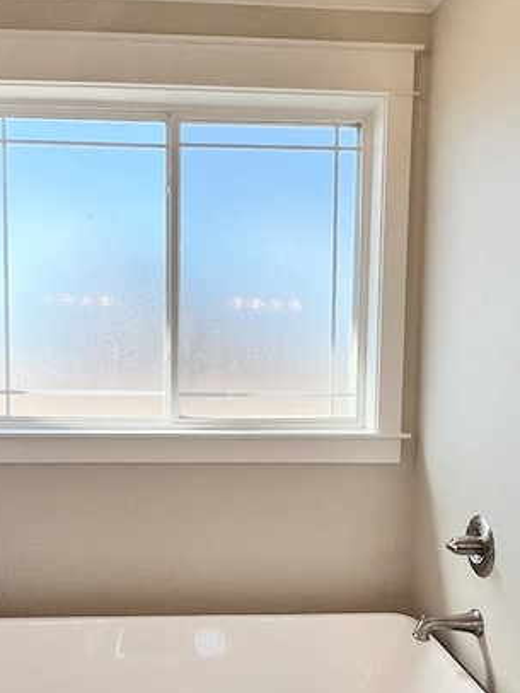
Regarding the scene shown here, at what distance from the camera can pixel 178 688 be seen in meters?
2.19

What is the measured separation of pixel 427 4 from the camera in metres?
2.47

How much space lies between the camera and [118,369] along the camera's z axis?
2.48 meters

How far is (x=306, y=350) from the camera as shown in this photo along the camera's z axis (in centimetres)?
258

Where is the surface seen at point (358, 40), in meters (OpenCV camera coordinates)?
(0.30, -0.94, 2.45)

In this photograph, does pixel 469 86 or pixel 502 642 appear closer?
pixel 502 642

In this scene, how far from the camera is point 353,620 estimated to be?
227cm

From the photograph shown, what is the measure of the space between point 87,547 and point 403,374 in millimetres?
1179

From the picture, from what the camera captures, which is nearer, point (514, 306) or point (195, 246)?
point (514, 306)

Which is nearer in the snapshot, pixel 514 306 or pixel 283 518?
pixel 514 306

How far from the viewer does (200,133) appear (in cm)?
252

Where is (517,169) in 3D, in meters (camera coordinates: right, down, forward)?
(0.61, -0.41, 1.90)

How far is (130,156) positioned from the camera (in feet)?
8.21

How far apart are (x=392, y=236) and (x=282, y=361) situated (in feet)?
1.77

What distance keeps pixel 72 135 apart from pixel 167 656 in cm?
170

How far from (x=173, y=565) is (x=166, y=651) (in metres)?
0.28

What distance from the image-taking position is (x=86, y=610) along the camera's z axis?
7.66ft

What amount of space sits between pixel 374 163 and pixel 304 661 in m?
1.62

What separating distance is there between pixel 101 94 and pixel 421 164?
1052 millimetres

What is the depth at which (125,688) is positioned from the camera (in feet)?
7.12

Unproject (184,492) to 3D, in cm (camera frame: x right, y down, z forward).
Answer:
(-25, 48, 239)
